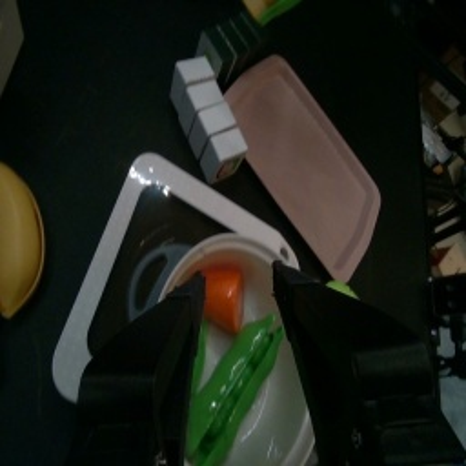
**Question:** Is a rightward sweep from the image centre the one that risks meeting the banana? Return JSON.
**Answer:** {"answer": "no"}

**Question:** Answer true or false: the green pod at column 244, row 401 is to the left of the banana. Return JSON.
**Answer:** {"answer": "false"}

